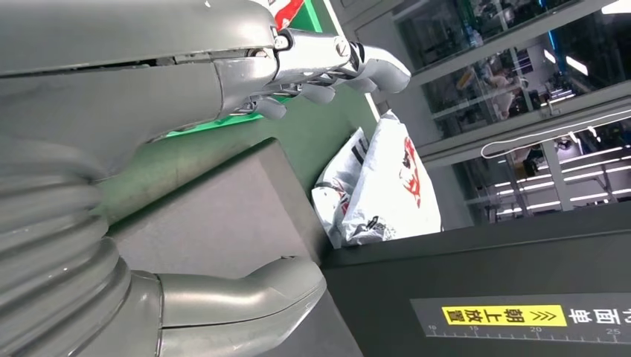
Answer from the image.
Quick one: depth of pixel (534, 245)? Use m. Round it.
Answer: Roughly 0.24 m
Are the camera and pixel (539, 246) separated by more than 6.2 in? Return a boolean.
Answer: True
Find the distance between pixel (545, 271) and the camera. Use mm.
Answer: Roughly 239 mm
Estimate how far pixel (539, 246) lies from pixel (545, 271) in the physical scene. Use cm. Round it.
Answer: Roughly 2 cm
